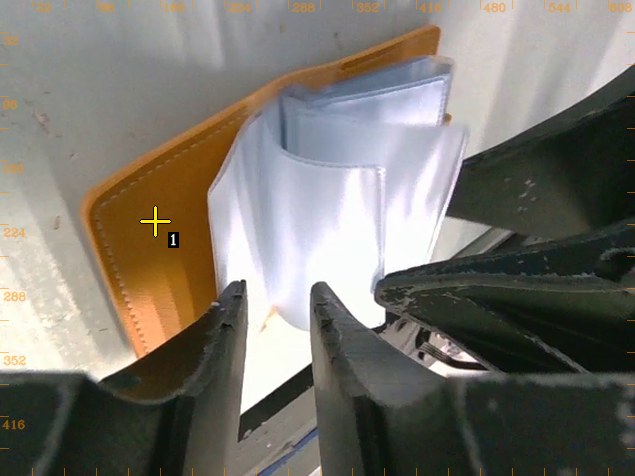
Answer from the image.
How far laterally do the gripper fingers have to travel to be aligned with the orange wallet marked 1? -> 0.039 meters left
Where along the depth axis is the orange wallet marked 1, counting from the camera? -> 0.150 meters
